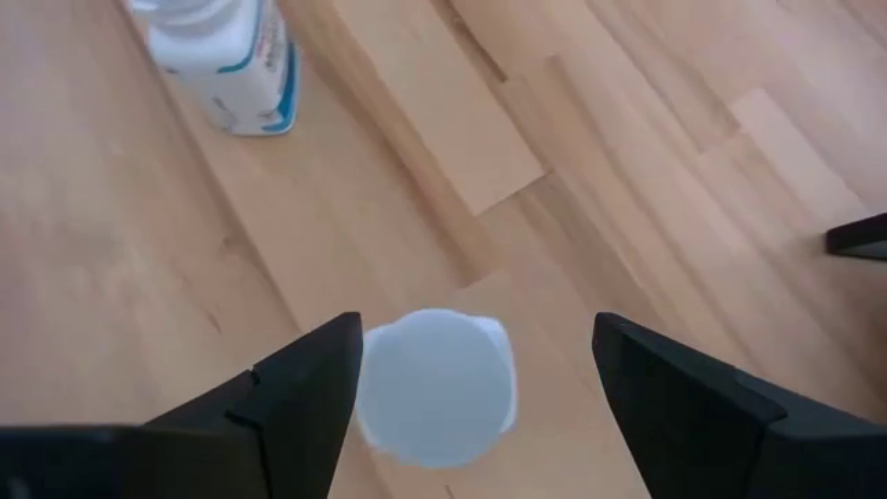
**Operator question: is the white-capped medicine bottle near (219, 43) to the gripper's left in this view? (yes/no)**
yes

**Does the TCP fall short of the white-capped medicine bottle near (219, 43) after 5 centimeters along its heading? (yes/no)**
yes

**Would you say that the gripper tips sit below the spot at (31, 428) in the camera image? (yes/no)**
no

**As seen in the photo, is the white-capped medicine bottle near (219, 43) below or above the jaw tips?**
above

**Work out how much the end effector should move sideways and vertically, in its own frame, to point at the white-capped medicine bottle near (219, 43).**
left by 8.8 centimeters, up by 6.9 centimeters

